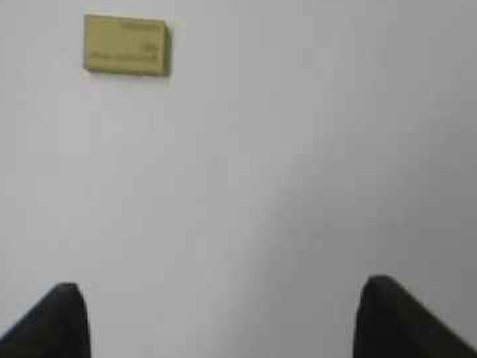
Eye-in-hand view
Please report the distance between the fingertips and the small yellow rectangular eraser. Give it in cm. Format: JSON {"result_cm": 16}
